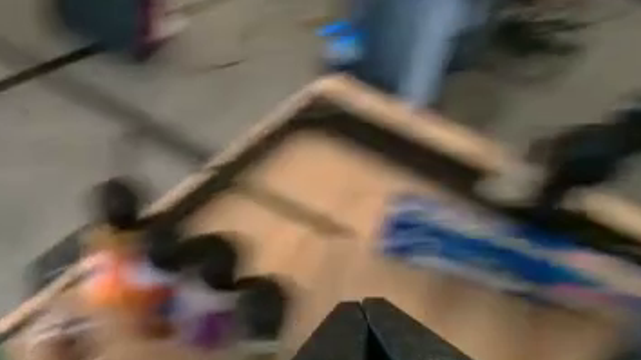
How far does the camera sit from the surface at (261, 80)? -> 246cm or so.
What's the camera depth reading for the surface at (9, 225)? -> Somewhere near 157cm.
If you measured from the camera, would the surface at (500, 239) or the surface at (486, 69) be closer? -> That's the surface at (500, 239).
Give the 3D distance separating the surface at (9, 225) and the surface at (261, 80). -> Approximately 120cm.
